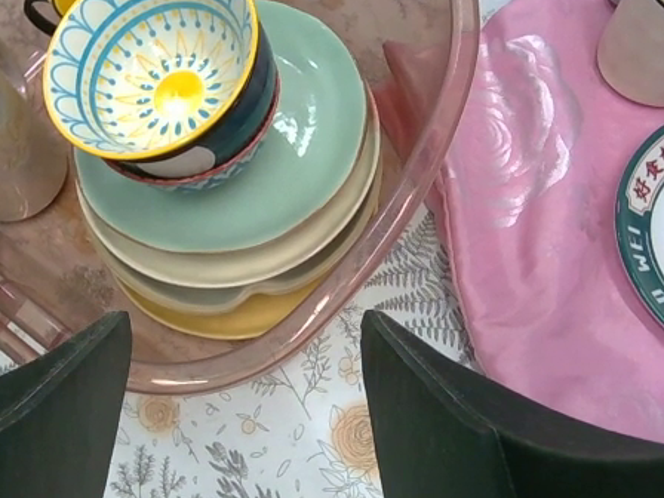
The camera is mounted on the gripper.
If you stood beside the camera facing the same way as the lens, which side is the pink cloth located at column 563, row 332 on, right or left?
[A] right
[B] left
A
Going by the picture, should the yellow-and-blue patterned bowl located at column 151, row 52 be shifted right or left to make it more off-centre?
[A] left
[B] right
A
